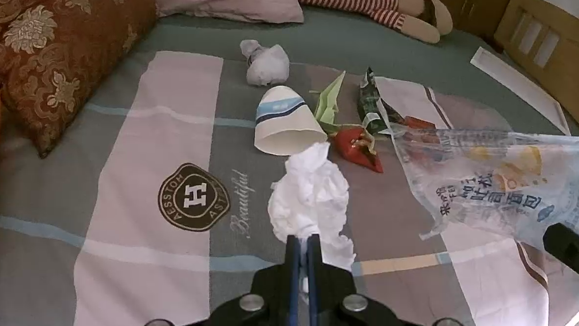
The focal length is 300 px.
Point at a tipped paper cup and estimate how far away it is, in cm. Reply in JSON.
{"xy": [284, 127], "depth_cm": 35.3}
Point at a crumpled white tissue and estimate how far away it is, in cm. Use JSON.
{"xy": [312, 197], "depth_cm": 13.0}
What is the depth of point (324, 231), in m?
0.129
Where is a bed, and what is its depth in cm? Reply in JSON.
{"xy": [127, 225], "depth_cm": 25.6}
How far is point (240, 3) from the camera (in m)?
0.634
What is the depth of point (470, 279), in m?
0.305
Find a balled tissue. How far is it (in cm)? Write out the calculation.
Pixel: (267, 64)
Edge pixels: (247, 64), (288, 57)
Span in pixels = √((288 - 247)² + (64 - 57)²) = 42 px
True span ≈ 6.5 cm
Distance = focal length · true span / span in pixels = 300 · 6.5 / 42 = 46.4 cm
